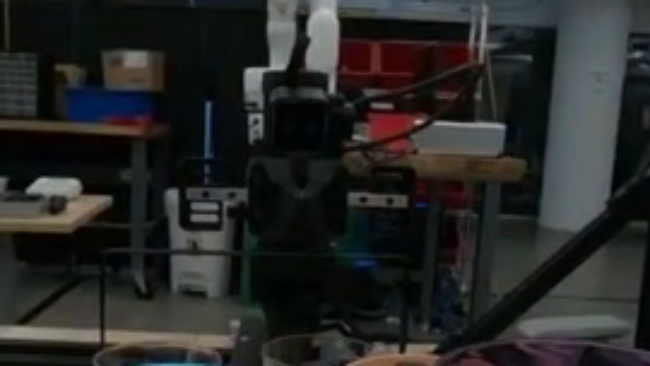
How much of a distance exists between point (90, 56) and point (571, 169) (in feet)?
11.312

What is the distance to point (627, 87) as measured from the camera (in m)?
5.830

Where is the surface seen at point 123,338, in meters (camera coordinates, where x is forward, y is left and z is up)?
(0.895, 0.236, -0.182)

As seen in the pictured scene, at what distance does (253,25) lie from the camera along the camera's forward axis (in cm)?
512.5

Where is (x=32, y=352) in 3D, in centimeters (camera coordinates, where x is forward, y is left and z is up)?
(80.6, 31.2, -18.1)

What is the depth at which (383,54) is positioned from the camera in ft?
15.215

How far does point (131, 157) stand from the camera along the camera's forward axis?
4.746m

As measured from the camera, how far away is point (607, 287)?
485.7 centimetres

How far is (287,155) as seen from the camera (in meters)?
0.622

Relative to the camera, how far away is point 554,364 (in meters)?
0.252

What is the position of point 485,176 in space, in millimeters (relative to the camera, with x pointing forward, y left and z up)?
(2547, -514, 13)

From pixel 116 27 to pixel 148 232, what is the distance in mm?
1345

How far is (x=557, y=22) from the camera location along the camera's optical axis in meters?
5.910

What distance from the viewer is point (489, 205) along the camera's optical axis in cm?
264.3

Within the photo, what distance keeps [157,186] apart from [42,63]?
0.997m
